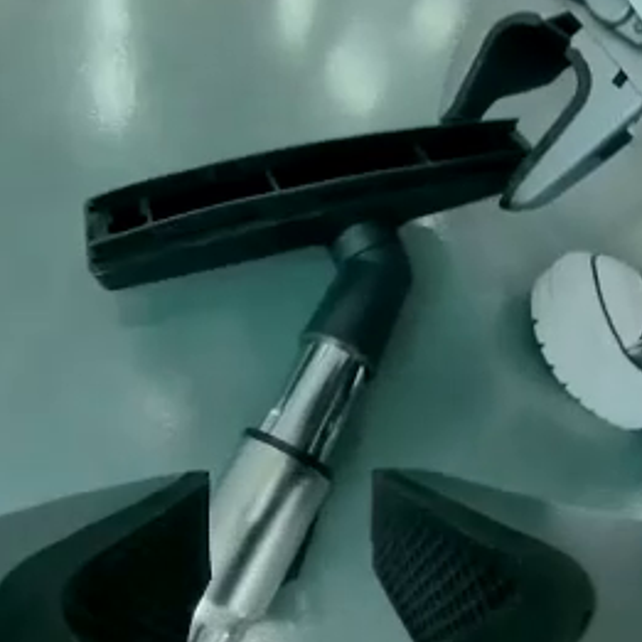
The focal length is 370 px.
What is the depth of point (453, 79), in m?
0.206
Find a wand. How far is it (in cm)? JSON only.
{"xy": [281, 480], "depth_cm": 12.6}
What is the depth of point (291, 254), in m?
0.208
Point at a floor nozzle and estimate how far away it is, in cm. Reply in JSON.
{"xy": [286, 195], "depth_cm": 16.2}
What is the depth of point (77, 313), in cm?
16.8
